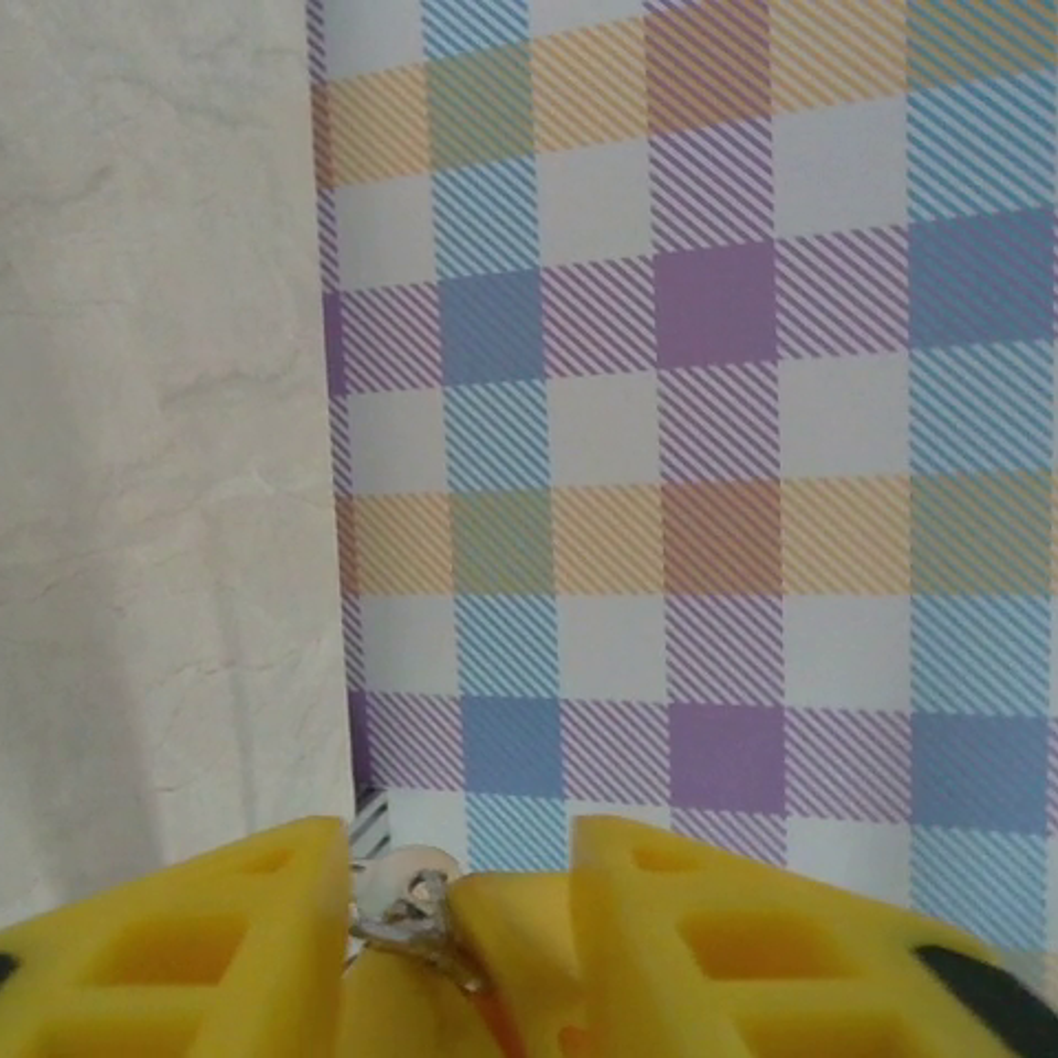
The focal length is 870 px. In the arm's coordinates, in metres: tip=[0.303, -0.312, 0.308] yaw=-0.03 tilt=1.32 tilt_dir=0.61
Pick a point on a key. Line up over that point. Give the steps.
Key: at (415, 909)
Going straight down, the gripper lands at: (447, 858)
Gap right in the picture ≈ 0.001 m
Gap up in the picture ≈ -0.006 m
Picture right, in the arm's axes = (cos(yaw), sin(yaw)) = (cos(-0.03), sin(-0.03)) = (1.000, -0.030)
Picture up, in the arm's axes = (-sin(yaw), cos(yaw)) = (0.030, 1.000)
Move = gap right × picture right + gap up × picture up = 0.001 × (1.000, -0.030) + (-0.006) × (0.030, 1.000) = (0.001, -0.006) m
Target = tip + move = (0.303, -0.312) + (0.001, -0.006) = (0.304, -0.318) m
Length of the move = √(0.001² + (-0.006)²) = 0.006 m
Lined up already (within 0.02 m)? 0.006 < 0.02, so yes
